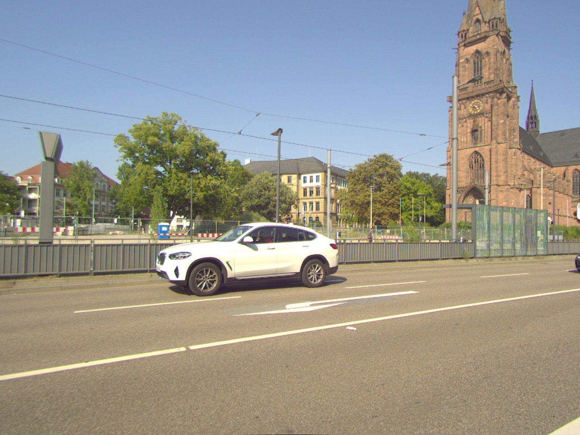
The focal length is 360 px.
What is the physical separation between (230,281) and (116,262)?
12.4ft

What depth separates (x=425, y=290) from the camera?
824 centimetres

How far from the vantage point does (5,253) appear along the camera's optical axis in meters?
8.57

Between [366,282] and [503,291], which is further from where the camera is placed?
[366,282]

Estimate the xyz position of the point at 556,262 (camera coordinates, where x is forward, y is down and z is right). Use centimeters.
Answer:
(1785, 216, 1340)

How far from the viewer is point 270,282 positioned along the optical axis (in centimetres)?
969

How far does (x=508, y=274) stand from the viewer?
12058 mm

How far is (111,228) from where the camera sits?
7378cm

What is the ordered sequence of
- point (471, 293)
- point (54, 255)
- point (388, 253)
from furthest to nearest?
1. point (388, 253)
2. point (54, 255)
3. point (471, 293)

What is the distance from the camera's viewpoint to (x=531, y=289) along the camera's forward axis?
28.0 feet

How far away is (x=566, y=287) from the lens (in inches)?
357

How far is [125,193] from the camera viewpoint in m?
60.7

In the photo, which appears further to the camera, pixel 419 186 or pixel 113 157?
pixel 419 186

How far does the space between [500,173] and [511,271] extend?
3005 inches

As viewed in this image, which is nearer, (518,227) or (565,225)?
(518,227)

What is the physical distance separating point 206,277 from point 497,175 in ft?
282

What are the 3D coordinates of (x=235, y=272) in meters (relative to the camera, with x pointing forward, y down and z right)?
(8.13, 1.19, -1.24)

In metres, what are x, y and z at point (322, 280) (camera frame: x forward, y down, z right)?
(9.26, 1.57, 0.86)

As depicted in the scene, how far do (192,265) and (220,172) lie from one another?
61.5m

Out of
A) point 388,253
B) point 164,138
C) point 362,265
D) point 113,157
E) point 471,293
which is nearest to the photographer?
point 471,293

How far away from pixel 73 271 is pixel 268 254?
5394 millimetres

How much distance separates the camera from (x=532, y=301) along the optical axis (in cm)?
716

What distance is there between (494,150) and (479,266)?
247 ft
